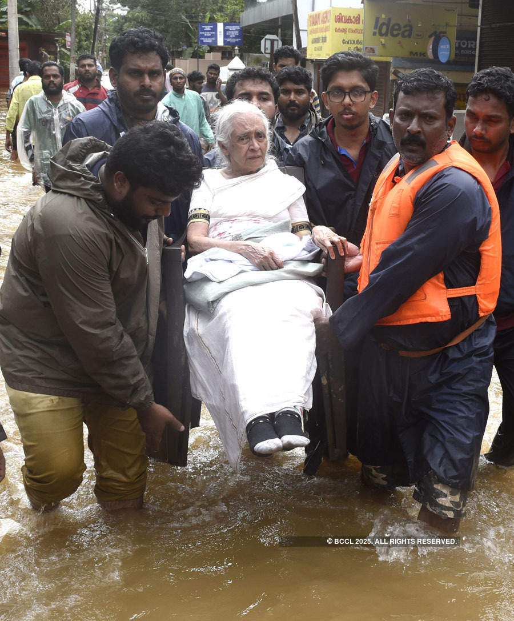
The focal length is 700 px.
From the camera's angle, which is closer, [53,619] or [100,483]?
[53,619]

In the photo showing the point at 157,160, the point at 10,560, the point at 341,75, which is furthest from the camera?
the point at 341,75

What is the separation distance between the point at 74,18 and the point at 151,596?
1371 inches

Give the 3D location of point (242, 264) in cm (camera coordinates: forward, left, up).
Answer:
(315, 7, 21)

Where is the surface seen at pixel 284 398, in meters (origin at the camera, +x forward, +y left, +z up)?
(2.71, -0.10, -0.34)

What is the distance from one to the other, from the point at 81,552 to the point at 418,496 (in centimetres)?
154

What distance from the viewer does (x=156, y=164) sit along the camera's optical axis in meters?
2.67

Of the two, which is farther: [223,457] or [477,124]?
[223,457]

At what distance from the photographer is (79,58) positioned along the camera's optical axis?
11484 mm

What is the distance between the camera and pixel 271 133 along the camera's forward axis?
13.1 ft

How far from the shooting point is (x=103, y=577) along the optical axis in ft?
9.84

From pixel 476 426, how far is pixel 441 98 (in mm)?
1356

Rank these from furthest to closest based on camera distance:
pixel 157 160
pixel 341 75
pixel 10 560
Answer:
pixel 341 75
pixel 10 560
pixel 157 160

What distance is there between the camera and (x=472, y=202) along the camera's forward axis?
2.72m

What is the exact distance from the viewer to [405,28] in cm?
1454

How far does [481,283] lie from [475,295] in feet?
0.17

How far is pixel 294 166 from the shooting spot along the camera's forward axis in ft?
12.4

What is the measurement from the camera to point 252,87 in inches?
188

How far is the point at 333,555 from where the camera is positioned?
124 inches

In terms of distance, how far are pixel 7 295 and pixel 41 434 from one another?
0.62 m

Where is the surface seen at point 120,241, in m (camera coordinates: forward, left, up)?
(2.87, 0.56, 0.28)

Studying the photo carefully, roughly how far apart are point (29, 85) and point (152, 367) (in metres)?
10.4
